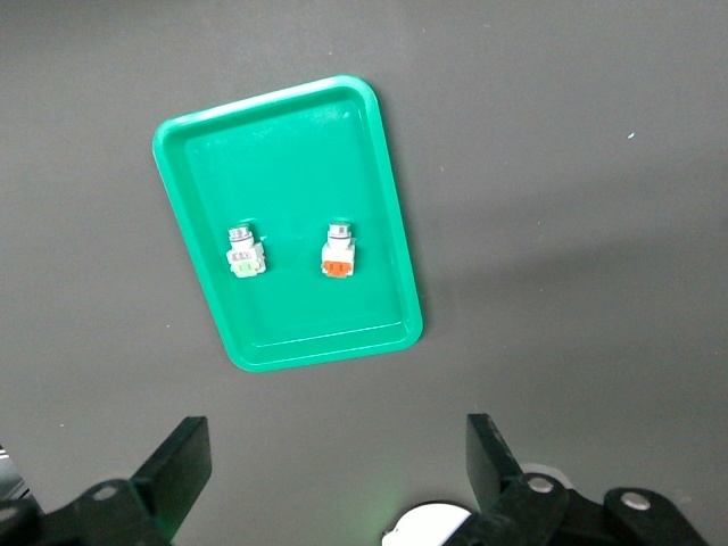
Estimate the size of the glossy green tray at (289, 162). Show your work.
True size ≈ 32.8 cm
Edge pixels: (257, 97), (323, 361)
Apparent size = √((323 - 257)² + (361 - 97)²) = 272 px
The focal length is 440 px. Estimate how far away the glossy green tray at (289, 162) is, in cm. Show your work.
Depth = focal length × true size / apparent size = 440 × 32.8 / 272 = 53.1 cm
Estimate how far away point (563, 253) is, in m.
0.531
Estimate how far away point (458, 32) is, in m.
0.459
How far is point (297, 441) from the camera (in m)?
0.667
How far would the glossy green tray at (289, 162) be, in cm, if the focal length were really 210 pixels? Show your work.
Depth = focal length × true size / apparent size = 210 × 32.8 / 272 = 25.3 cm
